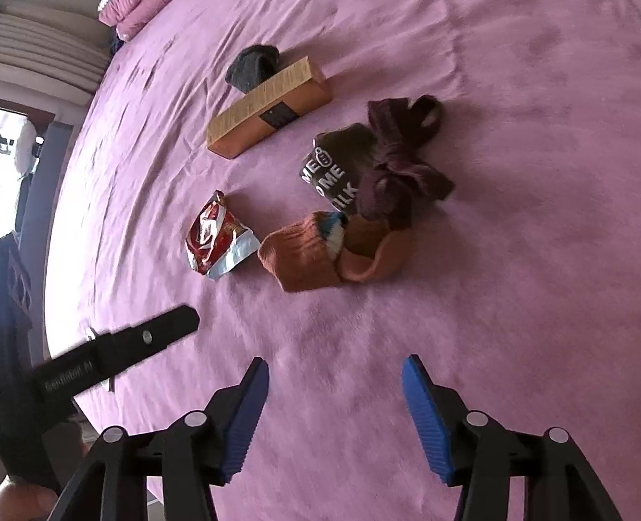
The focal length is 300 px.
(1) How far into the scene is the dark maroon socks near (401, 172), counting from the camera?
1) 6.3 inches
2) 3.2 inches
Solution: 1) 6.3 inches
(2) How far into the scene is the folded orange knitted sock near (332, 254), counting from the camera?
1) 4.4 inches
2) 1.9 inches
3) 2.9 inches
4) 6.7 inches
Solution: 4) 6.7 inches
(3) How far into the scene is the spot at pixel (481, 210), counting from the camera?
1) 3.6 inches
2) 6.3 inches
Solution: 2) 6.3 inches
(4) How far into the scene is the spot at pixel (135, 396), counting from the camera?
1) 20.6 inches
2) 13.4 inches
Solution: 2) 13.4 inches
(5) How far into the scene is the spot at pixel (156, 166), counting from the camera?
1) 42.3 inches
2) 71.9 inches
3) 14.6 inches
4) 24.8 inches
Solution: 3) 14.6 inches
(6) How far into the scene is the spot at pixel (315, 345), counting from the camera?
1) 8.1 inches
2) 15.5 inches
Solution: 1) 8.1 inches
